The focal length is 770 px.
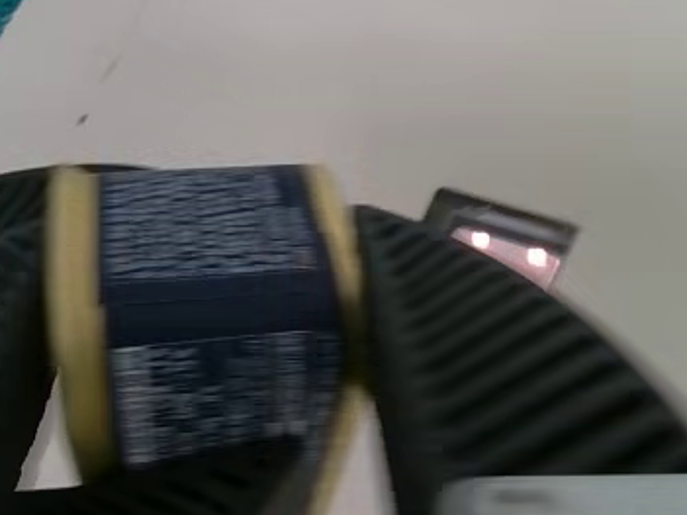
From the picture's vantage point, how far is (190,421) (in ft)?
0.391

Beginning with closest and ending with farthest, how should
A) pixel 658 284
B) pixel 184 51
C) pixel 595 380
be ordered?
pixel 595 380 < pixel 658 284 < pixel 184 51

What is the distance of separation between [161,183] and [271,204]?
1.8 cm

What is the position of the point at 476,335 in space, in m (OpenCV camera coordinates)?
(0.016, 0.009, 0.095)

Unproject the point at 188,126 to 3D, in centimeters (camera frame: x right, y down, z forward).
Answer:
(-8.5, -7.2, 41.6)

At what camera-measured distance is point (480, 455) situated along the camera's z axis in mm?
78

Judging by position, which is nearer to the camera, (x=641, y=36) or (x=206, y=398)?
(x=206, y=398)

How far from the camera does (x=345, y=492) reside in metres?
0.306

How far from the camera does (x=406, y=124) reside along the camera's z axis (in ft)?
1.185

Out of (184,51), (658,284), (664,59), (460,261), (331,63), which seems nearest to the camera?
(460,261)

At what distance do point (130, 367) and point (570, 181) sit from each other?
244mm

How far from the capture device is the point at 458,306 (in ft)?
0.329

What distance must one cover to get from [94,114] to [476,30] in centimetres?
22.9

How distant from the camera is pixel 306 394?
0.120 m

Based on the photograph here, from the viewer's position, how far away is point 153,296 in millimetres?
113

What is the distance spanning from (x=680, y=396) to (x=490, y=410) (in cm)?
21.7

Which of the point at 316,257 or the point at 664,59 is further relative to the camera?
the point at 664,59

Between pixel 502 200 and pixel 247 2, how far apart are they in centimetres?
20.1

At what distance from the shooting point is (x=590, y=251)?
1.002ft

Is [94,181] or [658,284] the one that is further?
[658,284]

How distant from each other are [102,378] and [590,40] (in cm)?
28.9

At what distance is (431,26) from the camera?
37.7 cm

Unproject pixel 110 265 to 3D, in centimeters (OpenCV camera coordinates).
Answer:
(-3.5, 0.1, 11.4)
